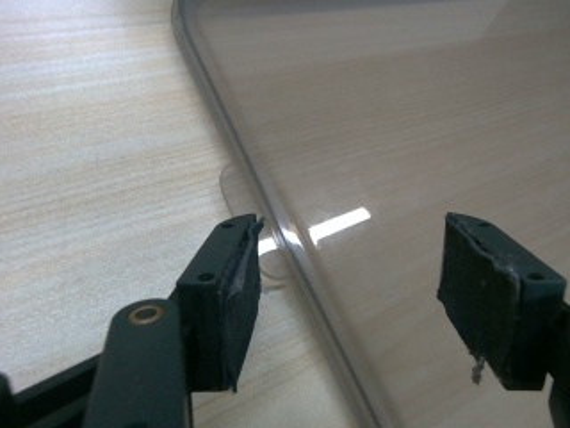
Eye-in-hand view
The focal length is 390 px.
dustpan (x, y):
no dustpan in view
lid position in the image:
column 440, row 115
